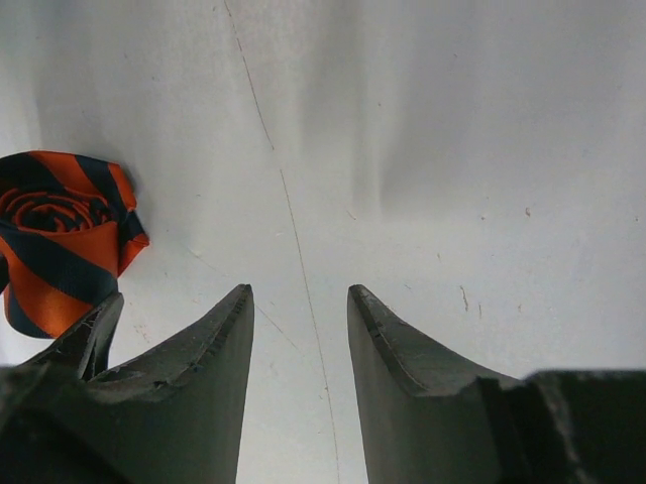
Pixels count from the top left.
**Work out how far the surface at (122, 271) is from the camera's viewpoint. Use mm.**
Depth: 240 mm.

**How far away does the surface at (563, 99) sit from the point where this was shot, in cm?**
It's about 13 cm away.

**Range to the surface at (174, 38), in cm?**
Around 19 cm.

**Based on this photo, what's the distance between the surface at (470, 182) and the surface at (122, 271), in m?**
Best guess: 0.19 m.

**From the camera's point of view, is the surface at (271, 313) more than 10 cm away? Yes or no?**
Yes

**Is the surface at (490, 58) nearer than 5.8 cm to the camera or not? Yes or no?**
No

